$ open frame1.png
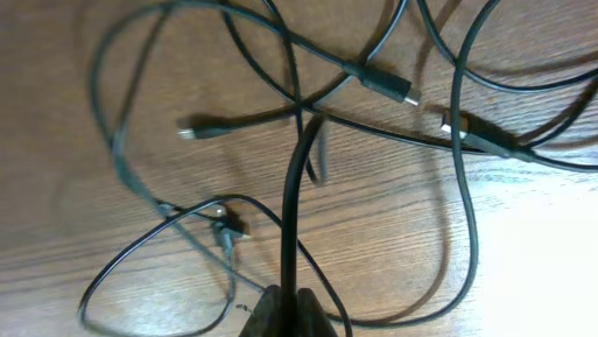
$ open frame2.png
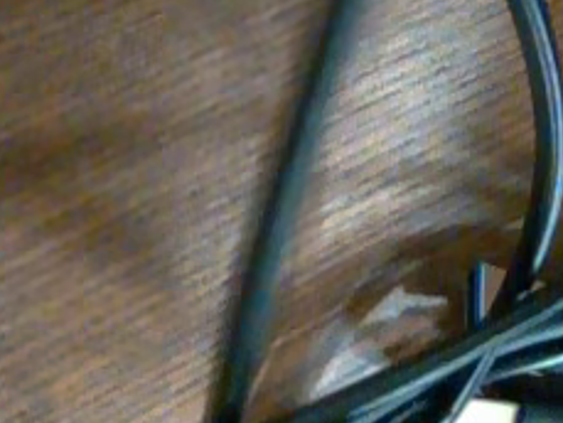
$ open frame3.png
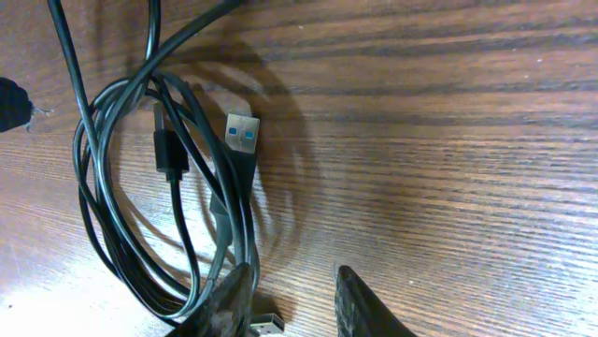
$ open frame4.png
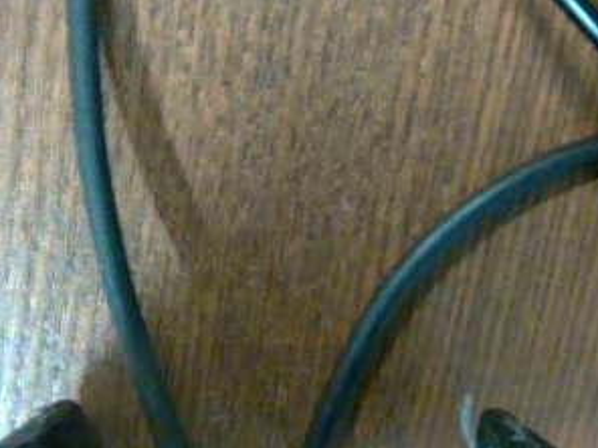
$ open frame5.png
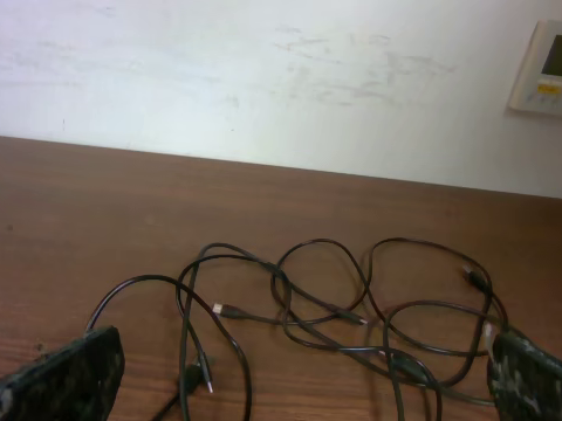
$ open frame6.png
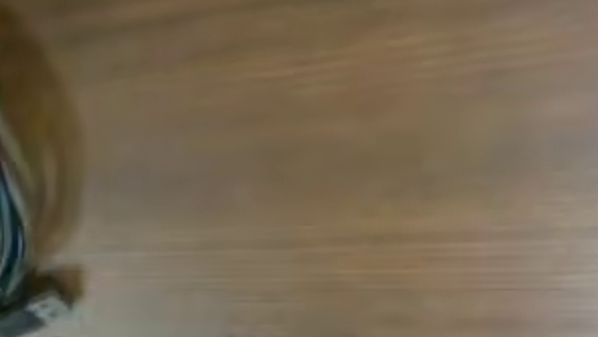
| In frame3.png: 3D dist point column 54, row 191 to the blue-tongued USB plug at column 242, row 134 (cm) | 17.6 |
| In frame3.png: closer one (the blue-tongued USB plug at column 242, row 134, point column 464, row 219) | point column 464, row 219 |
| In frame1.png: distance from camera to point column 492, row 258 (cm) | 23.3 |
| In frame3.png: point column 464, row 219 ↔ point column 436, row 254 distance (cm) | 1.5 |
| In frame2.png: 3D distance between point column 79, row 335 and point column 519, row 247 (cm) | 6.6 |
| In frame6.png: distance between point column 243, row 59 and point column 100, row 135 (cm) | 5.3 |
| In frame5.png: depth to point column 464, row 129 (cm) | 57.4 |
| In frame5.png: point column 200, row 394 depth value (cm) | 26.9 |
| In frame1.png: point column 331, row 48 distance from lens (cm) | 19.7 |
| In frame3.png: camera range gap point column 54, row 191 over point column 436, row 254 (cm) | 11.2 |
